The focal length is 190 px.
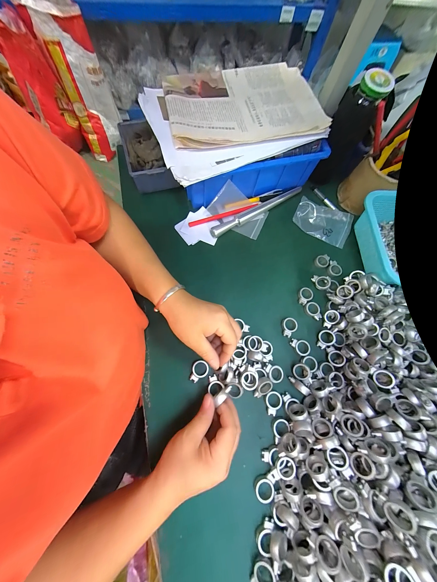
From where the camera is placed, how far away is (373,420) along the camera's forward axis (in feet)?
0.846

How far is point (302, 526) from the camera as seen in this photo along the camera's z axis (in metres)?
0.244

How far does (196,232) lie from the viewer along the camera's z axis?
0.379 metres

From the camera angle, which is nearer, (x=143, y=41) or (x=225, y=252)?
(x=225, y=252)

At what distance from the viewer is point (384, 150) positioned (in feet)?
1.053

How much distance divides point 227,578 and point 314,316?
369mm

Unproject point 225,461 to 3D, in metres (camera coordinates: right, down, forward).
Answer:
(0.007, 0.188, 0.205)

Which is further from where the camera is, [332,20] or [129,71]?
[129,71]

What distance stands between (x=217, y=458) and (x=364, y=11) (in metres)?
0.614

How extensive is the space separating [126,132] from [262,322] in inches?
19.48

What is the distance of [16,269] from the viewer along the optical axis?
12.0cm

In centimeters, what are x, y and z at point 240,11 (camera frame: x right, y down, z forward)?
(14.8, -185.0, 123.2)

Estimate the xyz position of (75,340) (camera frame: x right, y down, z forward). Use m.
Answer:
(-0.122, 0.042, 0.158)

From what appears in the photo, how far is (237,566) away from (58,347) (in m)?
0.352

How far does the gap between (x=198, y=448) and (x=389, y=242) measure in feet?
1.657

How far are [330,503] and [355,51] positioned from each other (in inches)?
25.94

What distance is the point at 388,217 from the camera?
392 millimetres

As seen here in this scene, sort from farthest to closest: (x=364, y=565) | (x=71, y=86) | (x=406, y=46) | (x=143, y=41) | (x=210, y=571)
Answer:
(x=143, y=41) → (x=406, y=46) → (x=71, y=86) → (x=210, y=571) → (x=364, y=565)

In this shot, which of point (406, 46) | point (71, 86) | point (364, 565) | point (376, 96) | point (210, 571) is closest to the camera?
point (364, 565)

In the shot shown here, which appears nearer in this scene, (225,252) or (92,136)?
(225,252)

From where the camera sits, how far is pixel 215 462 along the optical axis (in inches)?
7.98

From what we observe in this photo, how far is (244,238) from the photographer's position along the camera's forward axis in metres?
0.387

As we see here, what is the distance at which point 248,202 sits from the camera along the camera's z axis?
407mm
